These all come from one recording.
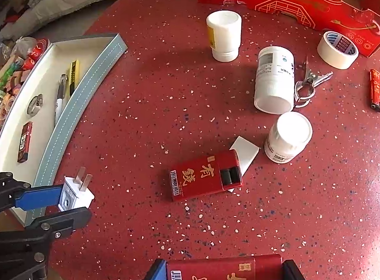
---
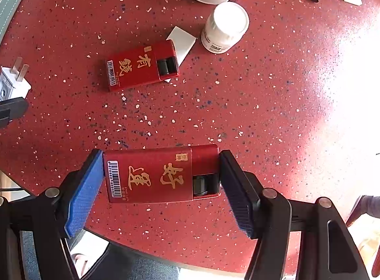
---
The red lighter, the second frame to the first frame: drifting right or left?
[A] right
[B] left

A

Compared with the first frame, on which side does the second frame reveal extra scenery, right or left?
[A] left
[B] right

B

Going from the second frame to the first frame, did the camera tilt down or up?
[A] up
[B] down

A

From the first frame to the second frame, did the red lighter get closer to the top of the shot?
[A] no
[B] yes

B

